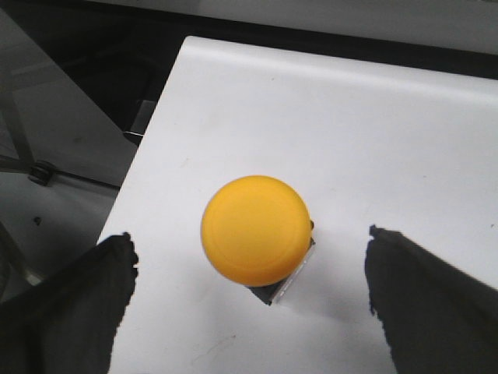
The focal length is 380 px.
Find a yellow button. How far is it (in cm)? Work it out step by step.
Location: (257, 226)
Edges: (217, 269), (294, 191)
Size in pixels = √((294 - 217)² + (269 - 191)²) = 110 px
Real size ≈ 3.7 cm
Distance = focal length × real size / size in pixels = 380 × 3.7 / 110 = 12.8 cm
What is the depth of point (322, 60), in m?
0.242
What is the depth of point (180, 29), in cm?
27.2
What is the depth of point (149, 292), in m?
0.201
